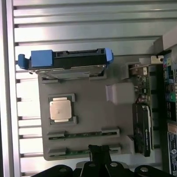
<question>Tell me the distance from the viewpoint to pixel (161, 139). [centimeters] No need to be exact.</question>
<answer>37 centimeters</answer>
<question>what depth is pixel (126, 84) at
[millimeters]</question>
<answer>233 millimeters</answer>
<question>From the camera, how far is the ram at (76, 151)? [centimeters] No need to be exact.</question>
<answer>36 centimeters</answer>
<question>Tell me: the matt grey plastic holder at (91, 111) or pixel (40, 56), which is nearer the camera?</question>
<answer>Pixel (40, 56)</answer>
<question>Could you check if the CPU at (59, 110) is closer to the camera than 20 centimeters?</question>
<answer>No</answer>
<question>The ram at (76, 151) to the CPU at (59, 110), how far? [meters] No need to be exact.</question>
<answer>0.09 meters</answer>
